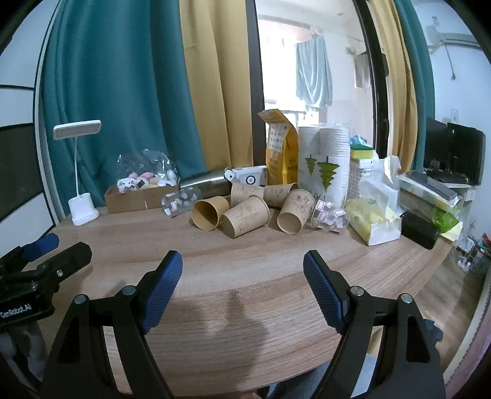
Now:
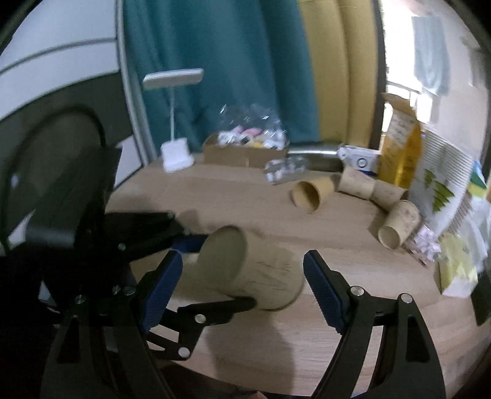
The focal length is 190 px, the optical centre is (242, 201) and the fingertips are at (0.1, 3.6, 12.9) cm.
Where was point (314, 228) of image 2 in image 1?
[217, 239]
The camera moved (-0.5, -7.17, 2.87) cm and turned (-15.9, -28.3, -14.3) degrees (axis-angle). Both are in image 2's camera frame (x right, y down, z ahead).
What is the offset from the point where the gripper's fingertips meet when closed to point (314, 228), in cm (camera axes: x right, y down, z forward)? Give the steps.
In image 1: (217, 239)
Lens distortion: small
With the camera's turn undone = (217, 239) rotated by (15.9, 28.3, 14.3) degrees = (311, 190)
Disparity in y = 190 - 228 = -38 px
Pixels from centre = 190 - 201 = -11 px
Depth = (focal length × move down - pixels from centre × move ahead) / disparity = (190 × (-7.17) - (-11) × 2.87) / (-38) = (-1362.3 - (-31.57)) / (-38) = -1330.73 / (-38) = 35.0 cm
Right of the camera ≈ 14.2 cm
Down from the camera ≈ 5.2 cm
From the fingertips = (right, down, depth) - fingertips = (14.2, 5.2, 35.0) - (0.1, 3.6, 12.9) = (14.1, 1.6, 22.1) cm
Is that point where the fingertips would close? no
